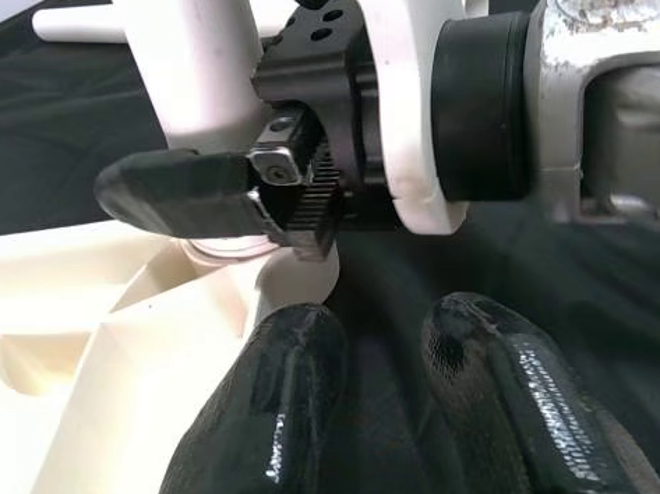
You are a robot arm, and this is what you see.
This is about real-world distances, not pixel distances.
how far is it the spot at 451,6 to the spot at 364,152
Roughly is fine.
About 4 cm
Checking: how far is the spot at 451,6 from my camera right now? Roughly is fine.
About 13 cm
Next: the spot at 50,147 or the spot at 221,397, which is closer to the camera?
The spot at 221,397
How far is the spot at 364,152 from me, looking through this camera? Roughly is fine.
About 13 cm
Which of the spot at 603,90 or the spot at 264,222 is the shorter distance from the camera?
The spot at 603,90
